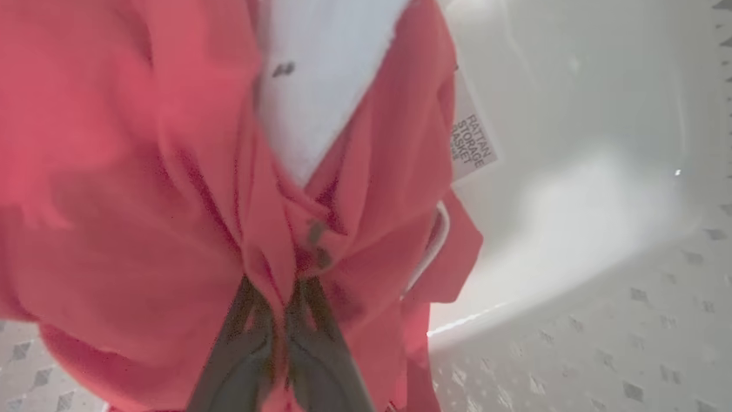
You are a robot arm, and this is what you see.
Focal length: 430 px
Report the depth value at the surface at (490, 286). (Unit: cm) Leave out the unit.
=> 19.8
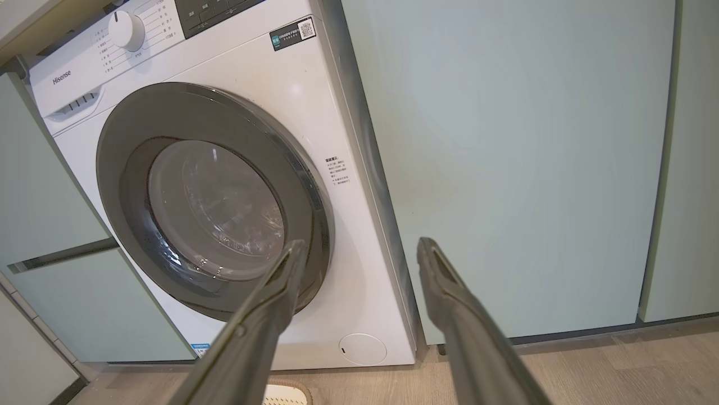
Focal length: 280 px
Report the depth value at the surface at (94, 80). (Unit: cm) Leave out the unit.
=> 46.4
